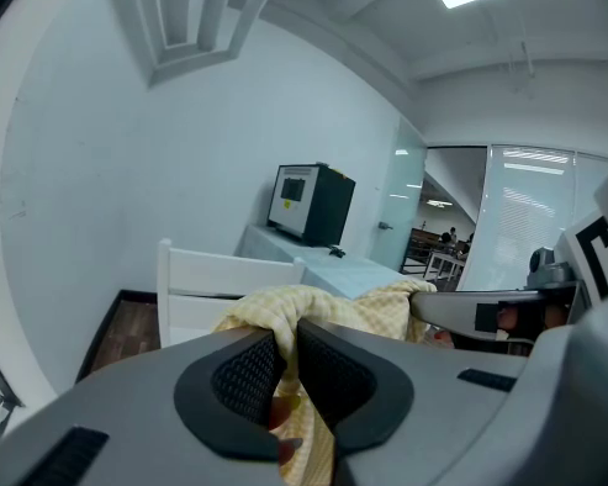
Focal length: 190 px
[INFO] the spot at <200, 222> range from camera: 1.24 m
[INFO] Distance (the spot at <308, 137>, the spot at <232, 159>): 0.70 m
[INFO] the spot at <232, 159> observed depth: 1.23 m
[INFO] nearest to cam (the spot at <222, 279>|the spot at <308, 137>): the spot at <222, 279>
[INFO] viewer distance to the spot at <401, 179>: 2.19 m
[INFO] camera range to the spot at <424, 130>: 2.27 m
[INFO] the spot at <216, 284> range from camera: 0.41 m
